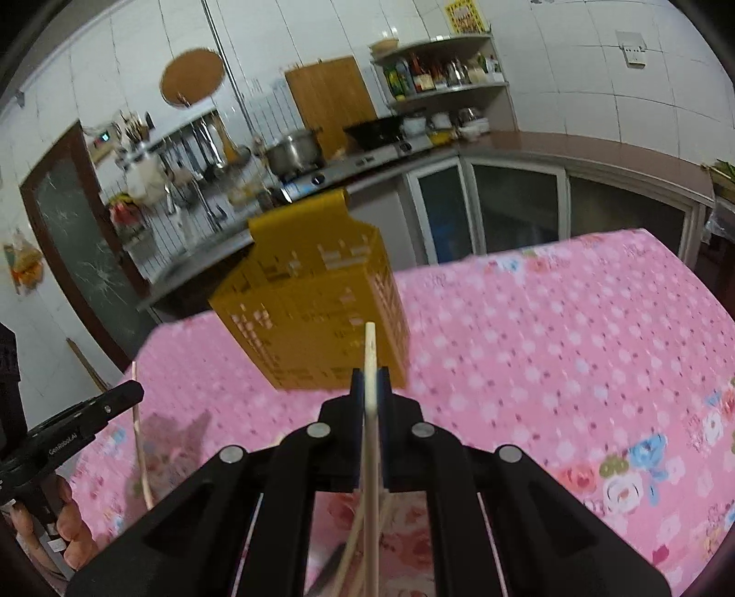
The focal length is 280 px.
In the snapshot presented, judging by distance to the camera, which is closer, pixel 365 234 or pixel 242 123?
pixel 365 234

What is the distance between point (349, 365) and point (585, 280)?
0.295 m

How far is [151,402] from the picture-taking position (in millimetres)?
333

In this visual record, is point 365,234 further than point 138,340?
No

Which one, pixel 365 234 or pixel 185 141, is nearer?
pixel 365 234

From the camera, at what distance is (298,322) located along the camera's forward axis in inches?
8.75

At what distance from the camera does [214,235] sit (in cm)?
122.1

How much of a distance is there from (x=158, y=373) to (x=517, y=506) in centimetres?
54.5

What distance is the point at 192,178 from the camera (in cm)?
105.5

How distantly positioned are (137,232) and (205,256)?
21.28 inches

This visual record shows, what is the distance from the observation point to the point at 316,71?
1.162 meters

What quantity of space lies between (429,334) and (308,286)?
0.152 m

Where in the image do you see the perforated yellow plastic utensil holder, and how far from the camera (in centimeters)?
(317, 312), 21.3 centimeters

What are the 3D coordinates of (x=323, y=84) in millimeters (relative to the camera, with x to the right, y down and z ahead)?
(-250, -1205, 1213)

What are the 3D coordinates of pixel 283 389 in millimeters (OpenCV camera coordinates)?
(-93, 96, 293)

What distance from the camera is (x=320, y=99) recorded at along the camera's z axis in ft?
4.104

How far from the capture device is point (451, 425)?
20.4cm

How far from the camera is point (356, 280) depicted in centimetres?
19.0

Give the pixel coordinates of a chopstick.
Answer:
(371, 441)
